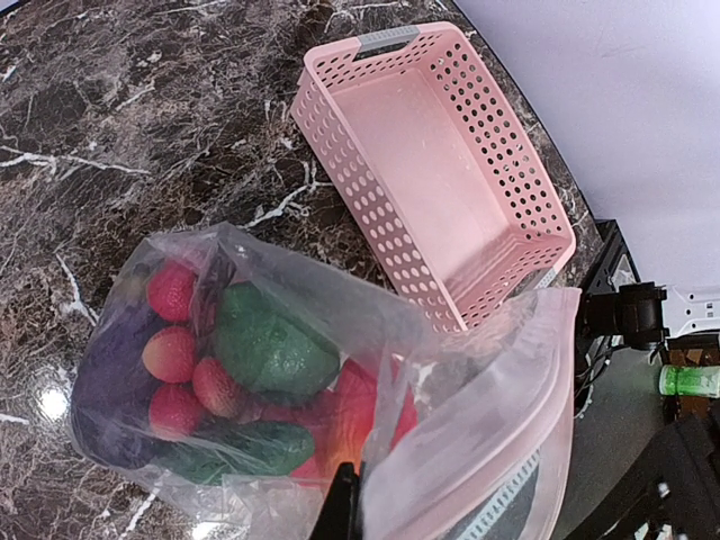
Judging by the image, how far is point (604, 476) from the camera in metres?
0.510

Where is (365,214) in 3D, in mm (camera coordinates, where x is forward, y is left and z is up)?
(344, -13, 52)

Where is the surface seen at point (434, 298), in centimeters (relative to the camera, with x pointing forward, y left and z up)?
(31.9, -7.1, -2.2)

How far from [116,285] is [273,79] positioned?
0.248 m

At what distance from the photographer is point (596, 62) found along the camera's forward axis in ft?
1.488

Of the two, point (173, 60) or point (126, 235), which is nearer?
point (126, 235)

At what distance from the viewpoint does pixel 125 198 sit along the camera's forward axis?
0.936ft

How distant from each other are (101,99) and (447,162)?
372 mm

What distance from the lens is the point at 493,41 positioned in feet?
1.845

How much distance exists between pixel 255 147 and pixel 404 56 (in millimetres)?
196

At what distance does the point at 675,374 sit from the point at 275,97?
0.884 meters

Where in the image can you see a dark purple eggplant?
[107,388]

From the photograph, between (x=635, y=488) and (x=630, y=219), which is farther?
(x=630, y=219)

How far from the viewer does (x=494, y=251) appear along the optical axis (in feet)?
1.447

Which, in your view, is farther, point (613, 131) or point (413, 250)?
point (613, 131)

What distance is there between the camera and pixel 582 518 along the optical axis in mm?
479

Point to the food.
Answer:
(264, 354)

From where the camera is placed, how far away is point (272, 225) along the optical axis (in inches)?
13.24

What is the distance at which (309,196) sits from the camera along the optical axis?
1.167 ft
